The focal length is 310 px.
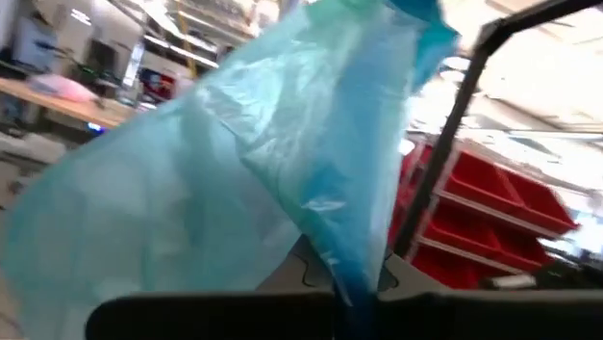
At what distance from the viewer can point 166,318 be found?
3.4cm

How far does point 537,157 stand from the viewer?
401.6 cm

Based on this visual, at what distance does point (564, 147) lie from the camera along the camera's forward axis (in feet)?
12.97

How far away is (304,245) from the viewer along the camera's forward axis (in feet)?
0.26

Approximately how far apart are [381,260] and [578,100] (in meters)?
4.90

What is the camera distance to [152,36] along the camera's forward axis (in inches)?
145.66

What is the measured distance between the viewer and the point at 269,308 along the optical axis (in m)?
0.03

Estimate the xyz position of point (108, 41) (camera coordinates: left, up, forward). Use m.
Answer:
(2.215, 1.465, 3.567)

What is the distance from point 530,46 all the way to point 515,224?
2138 mm

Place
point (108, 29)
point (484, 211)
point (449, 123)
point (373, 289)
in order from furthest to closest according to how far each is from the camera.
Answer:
point (108, 29), point (484, 211), point (449, 123), point (373, 289)

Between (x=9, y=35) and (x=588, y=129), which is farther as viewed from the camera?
(x=588, y=129)

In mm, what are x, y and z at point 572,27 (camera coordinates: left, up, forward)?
(-2586, 1357, 2950)

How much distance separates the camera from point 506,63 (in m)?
3.61

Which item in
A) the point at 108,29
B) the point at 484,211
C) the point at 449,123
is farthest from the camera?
the point at 108,29

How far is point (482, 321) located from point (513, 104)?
191.13 inches

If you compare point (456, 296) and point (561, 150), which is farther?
point (561, 150)

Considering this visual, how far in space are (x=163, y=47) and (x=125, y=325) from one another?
4.30 meters

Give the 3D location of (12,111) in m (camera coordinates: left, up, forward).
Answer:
(2.559, 0.518, 2.749)

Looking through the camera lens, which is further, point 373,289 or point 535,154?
point 535,154

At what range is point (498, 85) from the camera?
3896 millimetres

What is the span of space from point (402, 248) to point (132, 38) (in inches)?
159.13

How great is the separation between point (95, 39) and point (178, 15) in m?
0.95

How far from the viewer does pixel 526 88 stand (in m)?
3.80
